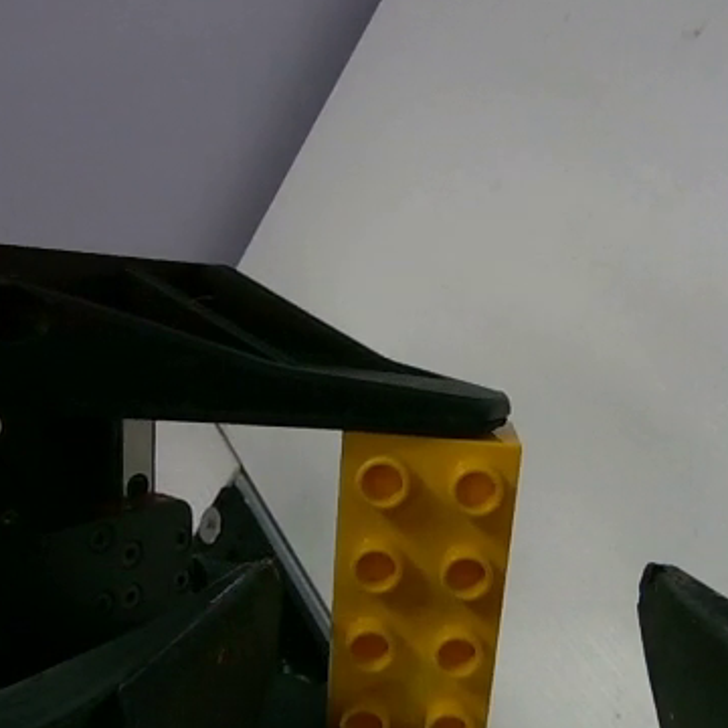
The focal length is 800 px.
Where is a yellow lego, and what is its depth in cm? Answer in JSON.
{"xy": [425, 502], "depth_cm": 14.1}
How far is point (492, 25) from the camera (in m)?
0.523
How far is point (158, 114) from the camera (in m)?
0.619
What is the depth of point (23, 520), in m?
0.150
